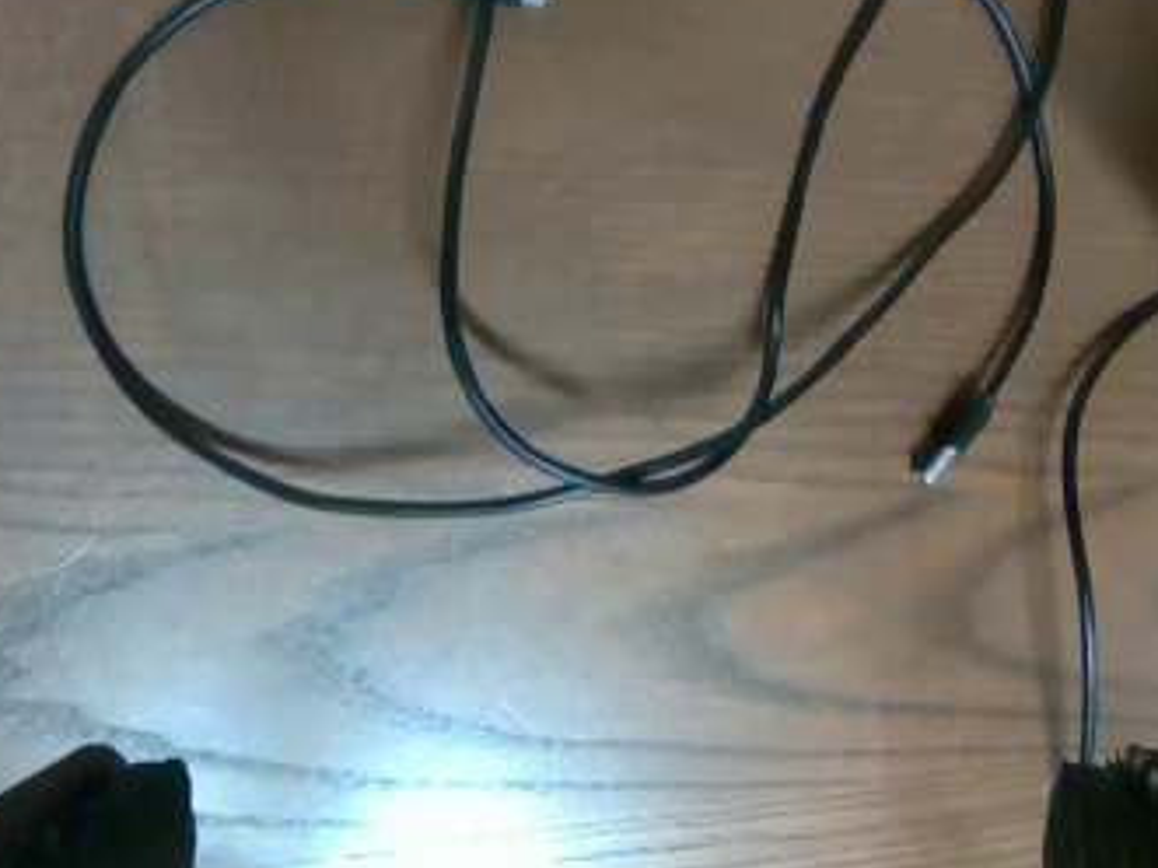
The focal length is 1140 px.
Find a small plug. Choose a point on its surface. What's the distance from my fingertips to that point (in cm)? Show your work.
Where the fingertips would meet: pixel (616, 816), depth: about 9.5 cm
Small plug: pixel (963, 418), depth: about 37.5 cm
Forward = object depth - fingertip depth = 37.5 - 9.5 = 28.0 cm
Right of the fingertips: about 11.2 cm
Down from the fingertips: about -3.2 cm
Straight-line distance = sqrt(forward^2 + right^2 + down^2) = sqrt(28.0^2 + 11.2^2 + (-3.2)^2) = 30.3 cm
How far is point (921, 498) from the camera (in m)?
0.379
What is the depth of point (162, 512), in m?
0.315
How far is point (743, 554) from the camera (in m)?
0.363
